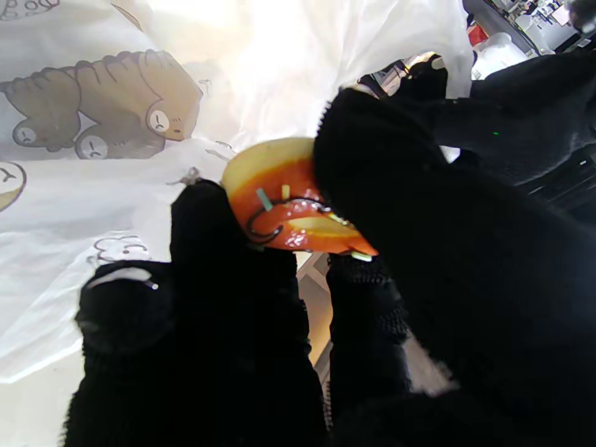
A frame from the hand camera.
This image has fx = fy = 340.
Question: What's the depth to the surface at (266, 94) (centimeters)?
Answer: 27.8 centimetres

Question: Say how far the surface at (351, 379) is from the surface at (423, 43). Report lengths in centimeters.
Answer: 20.5 centimetres

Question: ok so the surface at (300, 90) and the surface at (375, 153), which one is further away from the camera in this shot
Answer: the surface at (300, 90)

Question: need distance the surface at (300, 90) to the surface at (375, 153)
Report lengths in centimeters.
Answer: 23.0 centimetres

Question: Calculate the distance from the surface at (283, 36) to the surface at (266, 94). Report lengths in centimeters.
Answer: 4.4 centimetres

